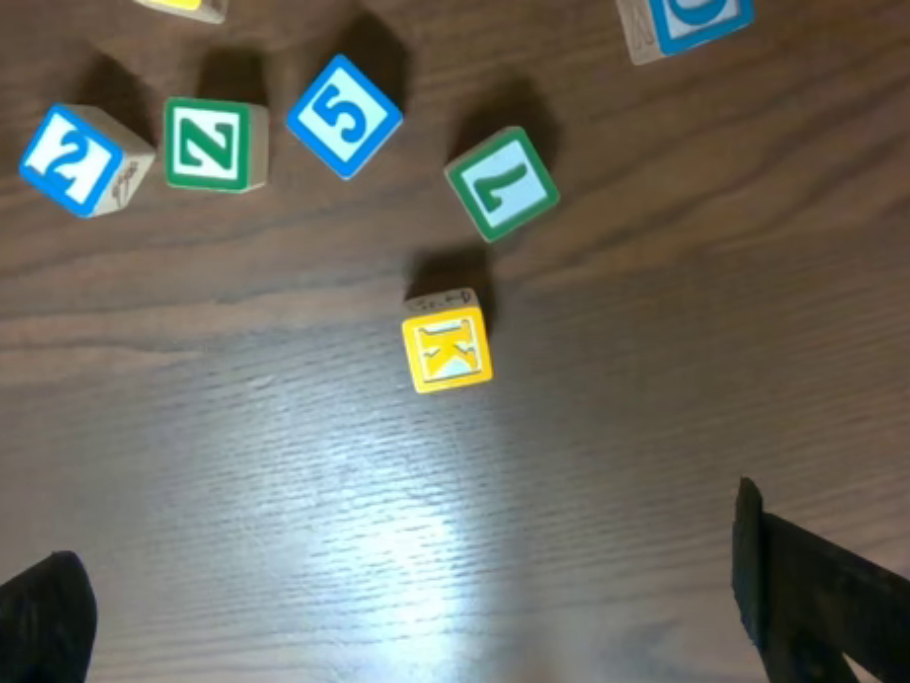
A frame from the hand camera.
[request] gap between jaw tips and the plain yellow-faced cube at (445,326)? Answer in millimeters.
[reply] 153mm
[request] Operator question: how far should I jog the arm left/right and up/down to center on the blue block at (72,158)? Answer in millimeters.
[reply] Left by 114mm; up by 40mm
[request] How far is the blue block at (72,158) in front of your fingers, counting only the direction they point? Answer in millimeters.
[reply] 160mm
